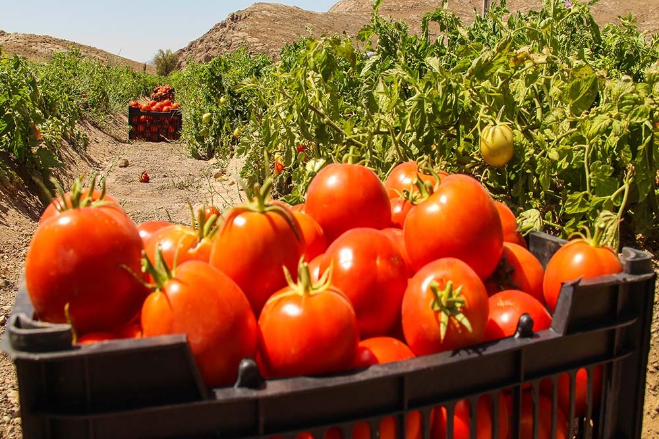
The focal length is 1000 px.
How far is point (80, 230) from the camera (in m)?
0.774
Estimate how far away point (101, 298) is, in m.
0.789
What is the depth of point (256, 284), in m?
0.849
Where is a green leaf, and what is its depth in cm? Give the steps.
Pixel: (582, 93)
Endpoints: (573, 114), (591, 74)
Apparent size = √((591 - 573)² + (114 - 74)²) = 44 px
Actual size ≈ 5.9 cm
Depth = focal length × actual size / apparent size = 1000 × 5.9 / 44 = 134.1 cm
